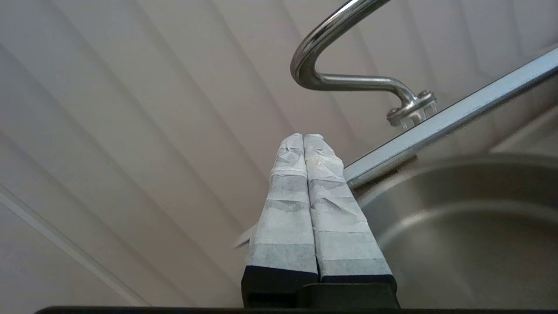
(1) How far away from the viewer does pixel (77, 41) sit?
Solution: ~0.306 metres
(2) Please determine how far apart pixel (119, 66) and pixel (341, 115) are.
Solution: ~0.290 metres
(3) please estimate depth for pixel (119, 66)
Solution: ~0.322 metres
(4) Depth of pixel (91, 167) from the viewer?
Solution: ~0.360 metres
(5) Would you say pixel (234, 17) is behind pixel (341, 115), depth-wise, from the camera's view? Yes or no?
Solution: no
(6) depth of pixel (103, 225)
Solution: ~0.392 metres
(7) Camera distance of pixel (446, 68)?
Solution: ~0.401 metres
